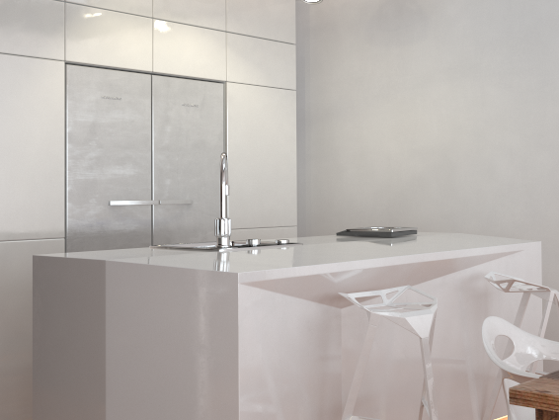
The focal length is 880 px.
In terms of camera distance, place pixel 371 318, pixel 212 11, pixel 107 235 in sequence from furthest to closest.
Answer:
pixel 212 11, pixel 107 235, pixel 371 318

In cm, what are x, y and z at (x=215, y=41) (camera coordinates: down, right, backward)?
(-103, -39, -537)

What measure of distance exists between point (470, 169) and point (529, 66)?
2.35ft

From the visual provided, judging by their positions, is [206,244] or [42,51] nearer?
[206,244]

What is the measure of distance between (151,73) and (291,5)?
1276mm

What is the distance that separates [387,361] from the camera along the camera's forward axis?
3611mm

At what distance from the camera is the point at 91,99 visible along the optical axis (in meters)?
4.75

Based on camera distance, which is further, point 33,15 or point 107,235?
point 107,235

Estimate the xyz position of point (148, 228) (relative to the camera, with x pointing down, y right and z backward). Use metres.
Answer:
(0.10, -0.73, -5.04)

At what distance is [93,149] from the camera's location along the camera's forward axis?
15.6 feet

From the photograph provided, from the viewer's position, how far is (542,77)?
193 inches

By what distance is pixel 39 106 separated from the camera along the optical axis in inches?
178

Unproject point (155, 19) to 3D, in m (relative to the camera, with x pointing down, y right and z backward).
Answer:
(-1.09, -0.71, -5.04)

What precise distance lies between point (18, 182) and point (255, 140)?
166 centimetres

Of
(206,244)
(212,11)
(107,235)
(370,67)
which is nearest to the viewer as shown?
(206,244)

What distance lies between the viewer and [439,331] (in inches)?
151

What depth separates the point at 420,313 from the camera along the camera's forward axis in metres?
3.14

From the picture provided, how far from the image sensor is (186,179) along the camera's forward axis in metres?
5.23

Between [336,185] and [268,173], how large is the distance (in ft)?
1.81

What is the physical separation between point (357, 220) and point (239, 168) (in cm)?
91

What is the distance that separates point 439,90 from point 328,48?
38.6 inches

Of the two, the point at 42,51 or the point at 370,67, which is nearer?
the point at 42,51

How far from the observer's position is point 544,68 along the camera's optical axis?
490 cm
